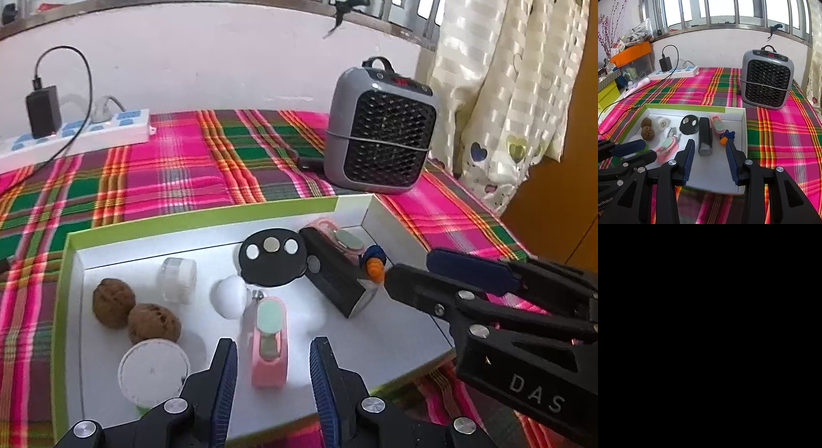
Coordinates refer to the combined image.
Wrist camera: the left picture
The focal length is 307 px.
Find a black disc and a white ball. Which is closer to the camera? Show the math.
Black disc: at (273, 257), depth ~ 20.3 cm
White ball: at (229, 296), depth ~ 17.2 cm
Depths: 17.2 < 20.3
Closer to the camera: white ball
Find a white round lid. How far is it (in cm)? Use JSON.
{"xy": [153, 373], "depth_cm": 12.1}
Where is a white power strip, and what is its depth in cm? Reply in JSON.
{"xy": [113, 134], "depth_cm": 32.2}
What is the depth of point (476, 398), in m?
0.16
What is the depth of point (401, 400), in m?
0.16
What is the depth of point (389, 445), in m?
0.06
